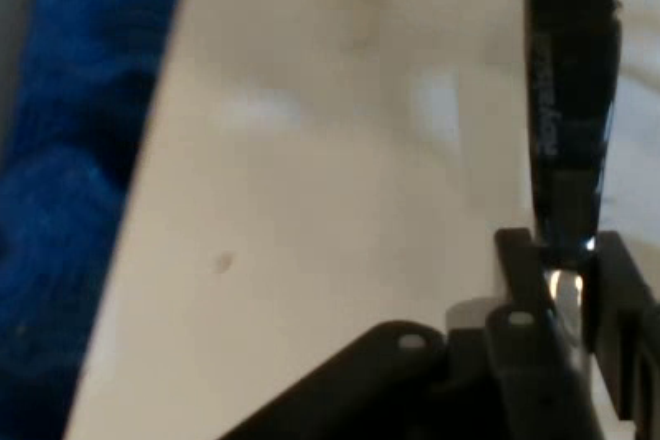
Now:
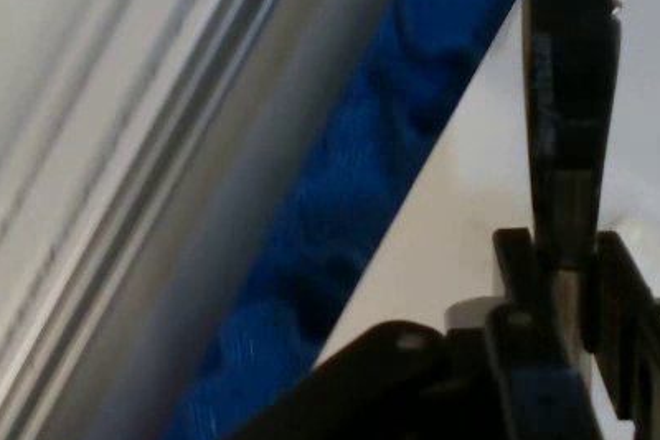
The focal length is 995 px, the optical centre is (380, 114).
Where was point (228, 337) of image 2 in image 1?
[7, 220]
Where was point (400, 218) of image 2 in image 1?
[191, 4]
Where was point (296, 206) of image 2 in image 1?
[51, 21]
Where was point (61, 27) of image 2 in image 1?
out of view
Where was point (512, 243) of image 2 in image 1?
on the gripper
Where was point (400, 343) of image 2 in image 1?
on the gripper
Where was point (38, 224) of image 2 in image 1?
out of view
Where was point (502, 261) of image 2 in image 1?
on the gripper
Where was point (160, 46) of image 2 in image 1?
out of view
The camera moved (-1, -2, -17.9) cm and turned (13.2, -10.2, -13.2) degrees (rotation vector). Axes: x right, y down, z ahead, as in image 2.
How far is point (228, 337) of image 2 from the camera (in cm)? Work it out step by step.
In image 1: (7, 220)
Lens distortion: small
With the camera's turn undone = (7, 220) rotated by (-13.2, 10.2, 13.2) degrees = (146, 379)
Shift in x = 146 - 228 = -82 px
Pixels from centre = 146 - 380 = -234 px
Depth = (focal length · move right - pixels from centre · move ahead) / shift = (995 · (-1) - (-234) · (-17.9)) / (-82) = (-995 - 4188.6) / (-82) = -5183.6 / (-82) = 63.2 cm
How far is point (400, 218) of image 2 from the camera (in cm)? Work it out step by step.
In image 1: (191, 4)
Lens distortion: small
With the camera's turn undone = (191, 4) rotated by (-13.2, 10.2, 13.2) degrees = (373, 213)
Shift in x = 373 - 400 = -27 px
Pixels from centre = 373 - 380 = -7 px
Depth = (focal length · move right - pixels from centre · move ahead) / shift = (995 · (-1) - (-7) · (-17.9)) / (-27) = (-995 - 125.3) / (-27) = -1120.3 / (-27) = 41.5 cm
